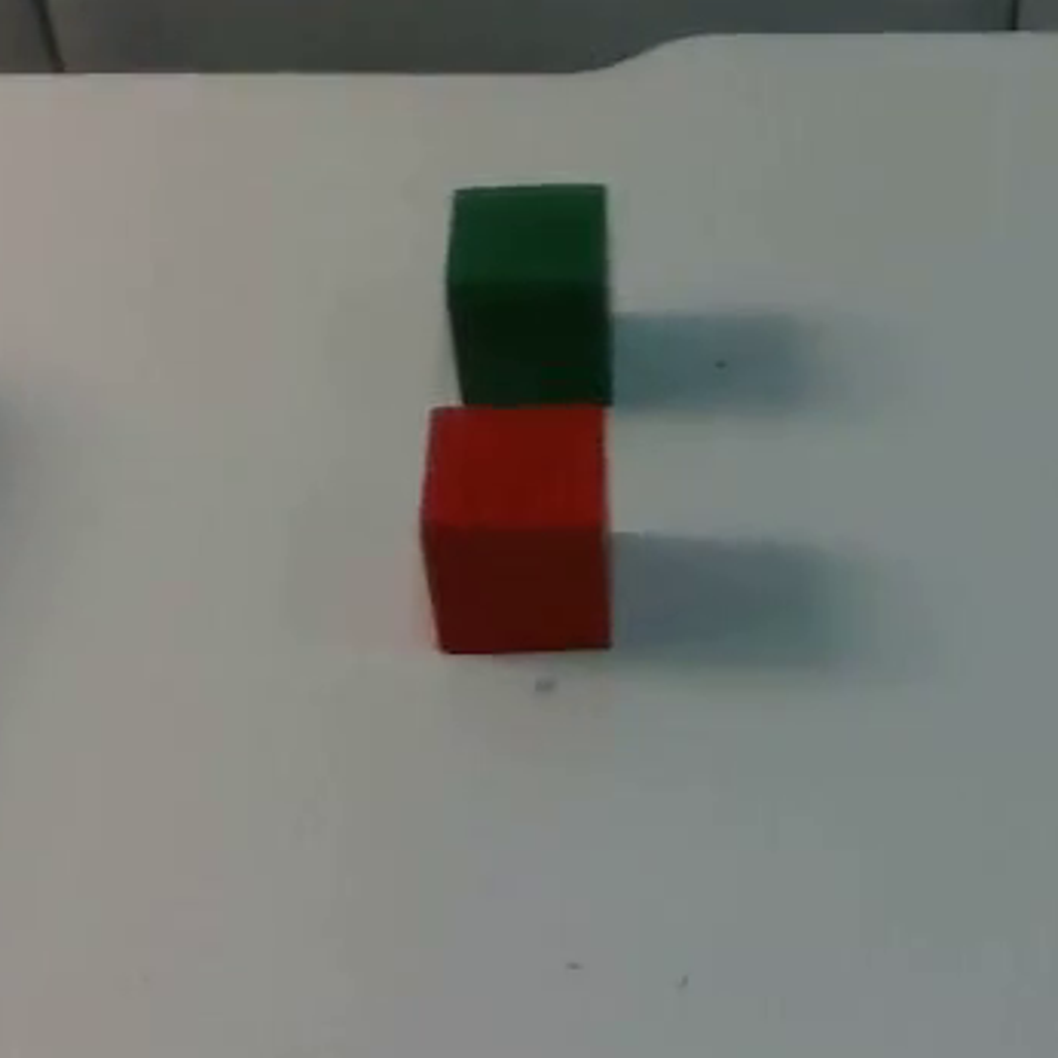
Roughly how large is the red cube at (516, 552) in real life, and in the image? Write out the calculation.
True size ≈ 6.8 cm
Edges: (516, 408), (516, 649)
Size in pixels = 649 − 408 = 241 px
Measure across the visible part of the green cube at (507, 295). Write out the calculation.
True size ≈ 4.7 cm
Edges: (447, 295), (606, 295)
Size in pixels = 606 − 447 = 159 px
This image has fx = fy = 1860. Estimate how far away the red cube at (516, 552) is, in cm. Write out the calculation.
Depth = focal length × true size / size in pixels = 1860 × 6.8 / 241 = 52.5 cm
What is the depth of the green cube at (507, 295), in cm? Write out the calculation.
Depth = focal length × true size / size in pixels = 1860 × 4.7 / 159 = 55.0 cm
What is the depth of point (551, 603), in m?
0.519
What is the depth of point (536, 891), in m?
0.480
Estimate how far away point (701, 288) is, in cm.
64.8
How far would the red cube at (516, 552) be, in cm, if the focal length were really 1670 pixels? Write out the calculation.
Depth = focal length × true size / size in pixels = 1670 × 6.8 / 241 = 47.1 cm
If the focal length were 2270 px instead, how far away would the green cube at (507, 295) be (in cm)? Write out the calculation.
Depth = focal length × true size / size in pixels = 2270 × 4.7 / 159 = 67.1 cm
